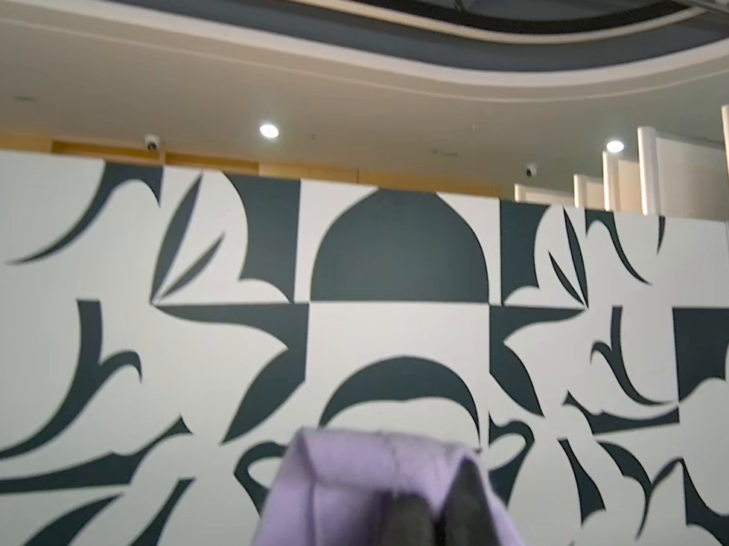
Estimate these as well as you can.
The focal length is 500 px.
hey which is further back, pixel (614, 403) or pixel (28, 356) pixel (614, 403)
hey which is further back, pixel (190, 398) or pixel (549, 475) pixel (549, 475)
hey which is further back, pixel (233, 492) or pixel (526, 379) pixel (526, 379)
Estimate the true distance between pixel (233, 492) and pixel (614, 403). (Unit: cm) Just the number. 50.9
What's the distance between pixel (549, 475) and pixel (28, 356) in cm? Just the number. 60.8
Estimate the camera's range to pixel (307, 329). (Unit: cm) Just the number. 60.1
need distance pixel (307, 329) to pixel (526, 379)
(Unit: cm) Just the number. 29.9
